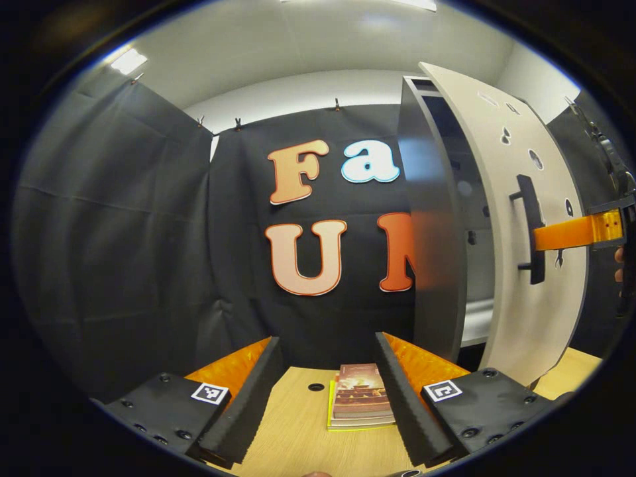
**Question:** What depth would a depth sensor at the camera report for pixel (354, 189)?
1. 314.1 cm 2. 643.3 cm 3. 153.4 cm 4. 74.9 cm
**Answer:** 4. 74.9 cm

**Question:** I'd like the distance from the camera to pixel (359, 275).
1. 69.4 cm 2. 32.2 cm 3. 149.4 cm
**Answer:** 1. 69.4 cm

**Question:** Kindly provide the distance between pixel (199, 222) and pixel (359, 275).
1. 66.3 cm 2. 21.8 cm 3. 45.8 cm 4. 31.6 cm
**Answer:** 1. 66.3 cm

